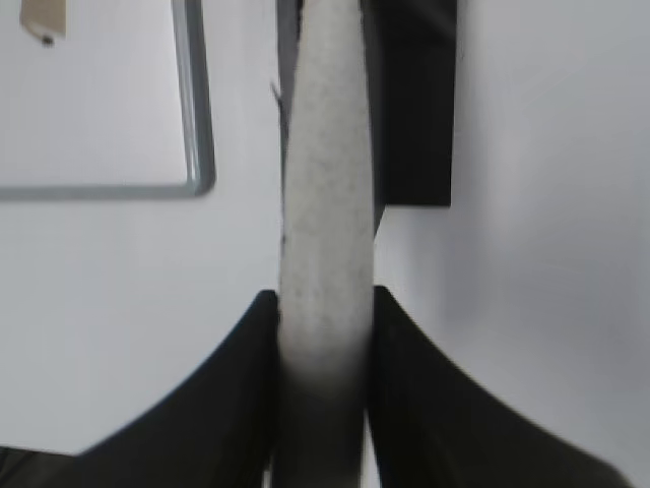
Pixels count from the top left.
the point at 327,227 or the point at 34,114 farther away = the point at 34,114
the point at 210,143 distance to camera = 24.3 centimetres
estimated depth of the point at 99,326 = 27.5 centimetres
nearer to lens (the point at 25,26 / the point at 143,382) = the point at 25,26
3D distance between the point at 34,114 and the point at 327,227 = 22.4 centimetres
